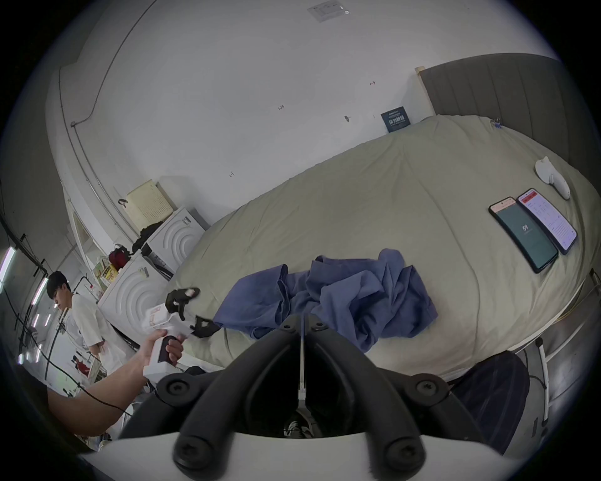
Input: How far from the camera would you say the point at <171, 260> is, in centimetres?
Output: 120.3 centimetres
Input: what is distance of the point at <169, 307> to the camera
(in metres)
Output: 0.343 metres
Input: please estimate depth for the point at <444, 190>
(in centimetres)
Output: 30.9 centimetres
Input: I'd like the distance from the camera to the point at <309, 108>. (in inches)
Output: 37.4 inches
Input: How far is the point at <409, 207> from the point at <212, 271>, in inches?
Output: 28.6 inches
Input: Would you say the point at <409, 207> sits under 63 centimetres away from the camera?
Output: yes
